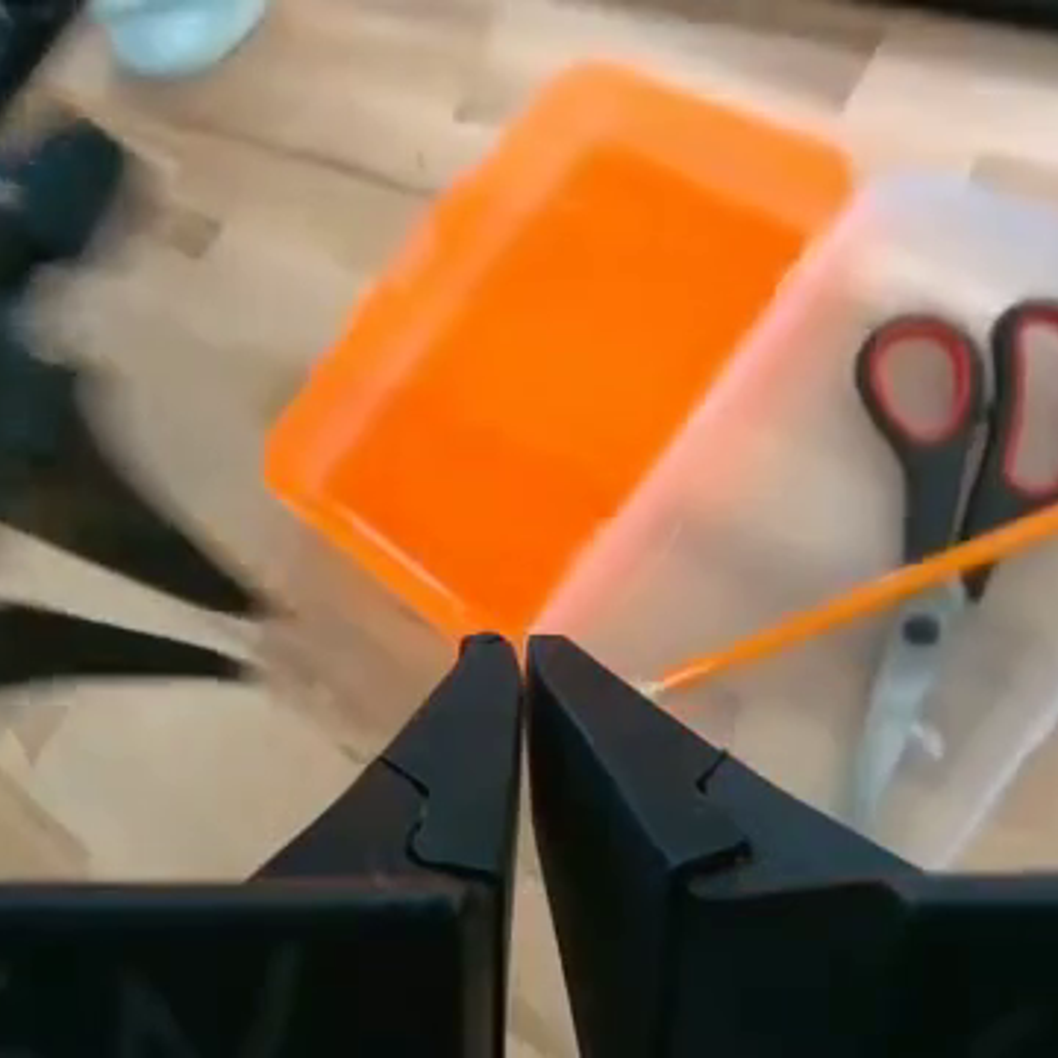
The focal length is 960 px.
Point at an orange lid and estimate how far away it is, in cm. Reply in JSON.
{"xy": [501, 395], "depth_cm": 38.4}
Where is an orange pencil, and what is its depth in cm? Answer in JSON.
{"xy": [906, 583], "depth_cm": 30.2}
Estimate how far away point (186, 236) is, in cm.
48.1
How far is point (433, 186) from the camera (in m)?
0.437
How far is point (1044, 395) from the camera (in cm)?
31.5
